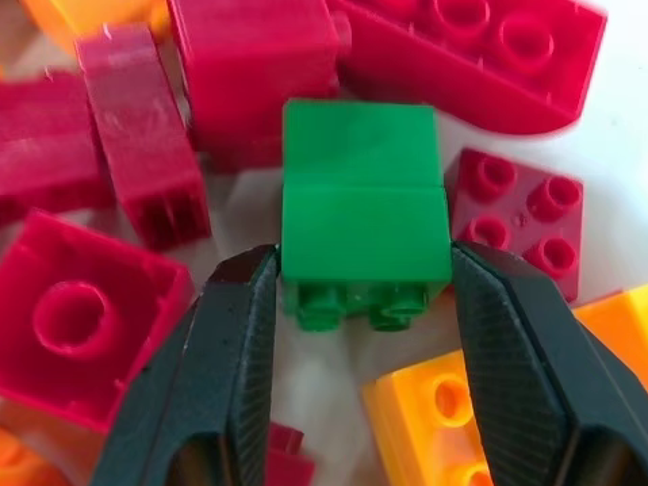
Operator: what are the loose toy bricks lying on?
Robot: they're lying on a whitish surface.
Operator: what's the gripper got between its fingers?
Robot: it's holding a green toy block.
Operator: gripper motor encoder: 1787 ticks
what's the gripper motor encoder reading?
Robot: 1787 ticks
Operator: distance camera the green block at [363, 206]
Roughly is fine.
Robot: 4 inches
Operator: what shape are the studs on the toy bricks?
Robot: the studs are round, like short cylinders.
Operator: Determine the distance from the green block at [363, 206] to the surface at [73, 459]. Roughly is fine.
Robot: 3 inches
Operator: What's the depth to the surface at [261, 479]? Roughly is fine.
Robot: 3 inches
